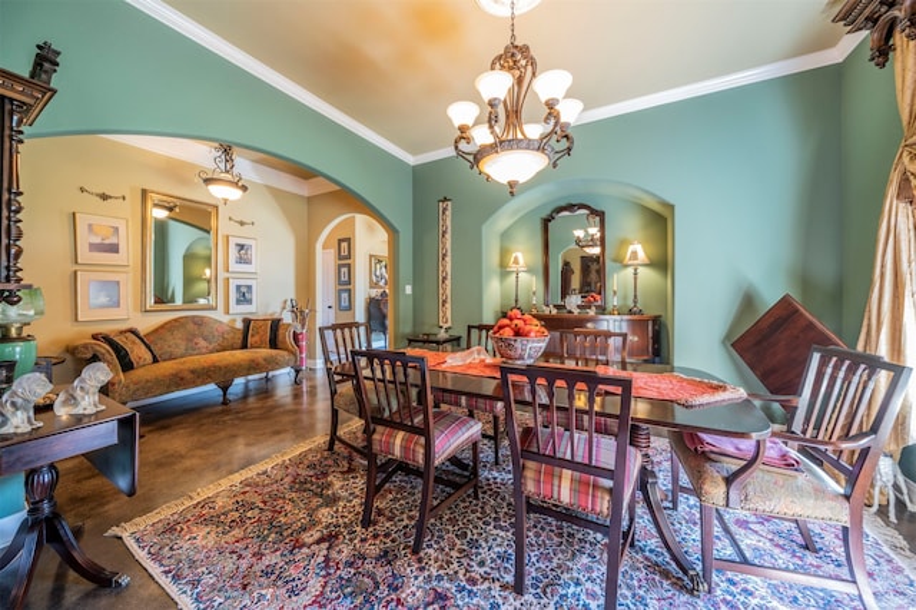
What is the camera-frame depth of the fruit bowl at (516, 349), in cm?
195.8
